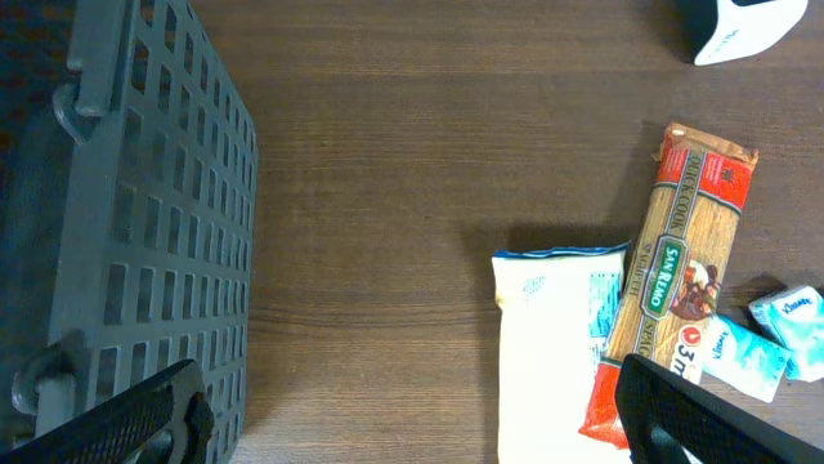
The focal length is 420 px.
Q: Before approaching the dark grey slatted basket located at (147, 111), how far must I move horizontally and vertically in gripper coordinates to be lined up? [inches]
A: 4.9 left, then 1.5 up
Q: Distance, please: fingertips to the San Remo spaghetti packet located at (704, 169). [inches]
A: 16.7
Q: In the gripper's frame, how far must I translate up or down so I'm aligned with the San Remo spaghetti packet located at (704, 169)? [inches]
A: 1.9 down
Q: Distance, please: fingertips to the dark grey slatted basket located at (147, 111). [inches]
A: 7.2
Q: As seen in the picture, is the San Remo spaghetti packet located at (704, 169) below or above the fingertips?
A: above
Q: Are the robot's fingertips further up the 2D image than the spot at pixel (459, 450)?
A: yes
